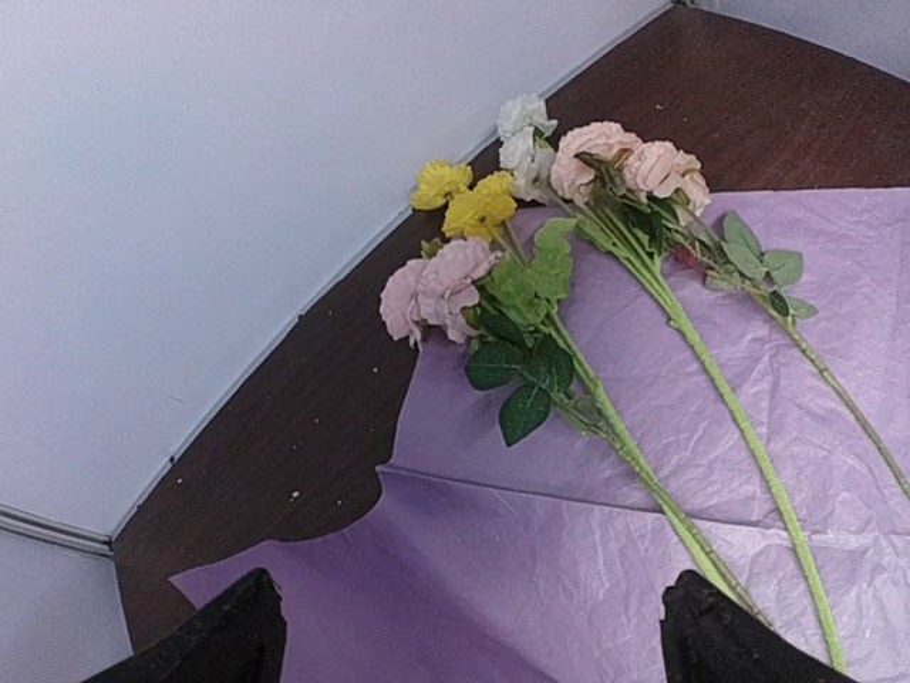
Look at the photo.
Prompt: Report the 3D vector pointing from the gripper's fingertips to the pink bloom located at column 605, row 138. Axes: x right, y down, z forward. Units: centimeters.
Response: (10.1, -21.3, 23.1)

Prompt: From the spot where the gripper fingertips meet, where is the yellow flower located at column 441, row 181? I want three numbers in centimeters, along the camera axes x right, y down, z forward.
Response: (-2.8, -22.5, 36.5)

